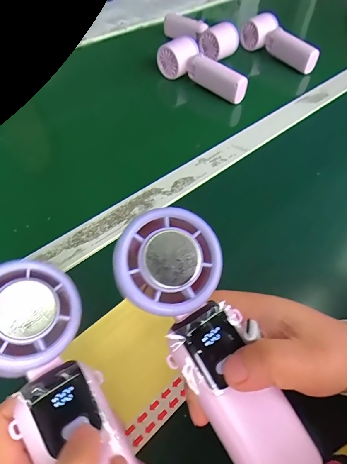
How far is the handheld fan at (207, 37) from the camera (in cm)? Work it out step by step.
Endpoints: (164, 31), (239, 42)
Real size ≈ 15.3 cm
Size in the image = √((239 − 164)² + (42 − 31)²) = 76 px
Focal length ≈ 320 px
Depth = focal length × real size ÷ size in the image = 320 × 15.3 ÷ 76 = 64.4 cm
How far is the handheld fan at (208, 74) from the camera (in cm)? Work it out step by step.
Endpoints: (157, 50), (247, 84)
Real size ≈ 16.3 cm
Size in the image = √((247 − 157)² + (84 − 50)²) = 96 px
Depth = focal length × real size ÷ size in the image = 320 × 16.3 ÷ 96 = 54.3 cm
